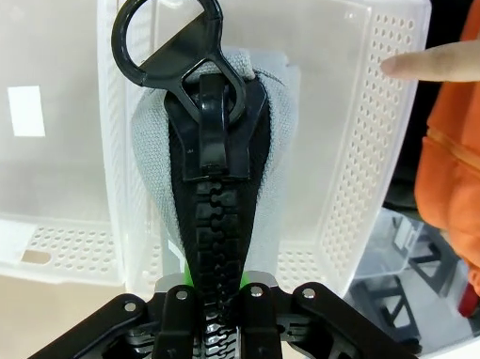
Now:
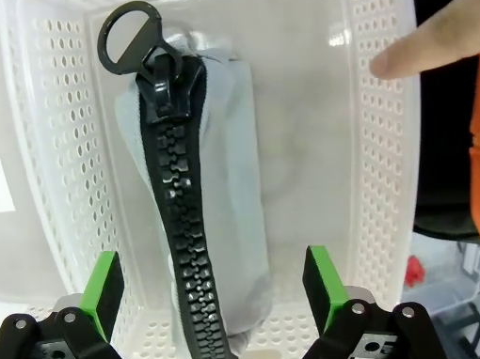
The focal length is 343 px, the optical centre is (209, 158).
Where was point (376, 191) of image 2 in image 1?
[358, 166]
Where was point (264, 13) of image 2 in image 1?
[305, 13]
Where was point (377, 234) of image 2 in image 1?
[352, 197]
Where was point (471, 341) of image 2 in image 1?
[391, 312]
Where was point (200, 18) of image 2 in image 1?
[255, 4]
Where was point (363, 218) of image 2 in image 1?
[341, 183]
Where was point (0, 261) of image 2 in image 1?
[15, 182]
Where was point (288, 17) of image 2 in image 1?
[323, 20]
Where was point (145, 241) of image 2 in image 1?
hidden
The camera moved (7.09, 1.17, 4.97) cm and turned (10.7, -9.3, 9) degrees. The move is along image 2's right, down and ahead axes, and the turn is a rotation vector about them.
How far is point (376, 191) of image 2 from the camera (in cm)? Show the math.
Match in image 1: (358, 166)
Lens distortion: too large to triangulate
Depth: about 21.0 cm
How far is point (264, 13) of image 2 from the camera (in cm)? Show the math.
Match in image 1: (305, 13)
Lens distortion: too large to triangulate
Depth: about 21.7 cm
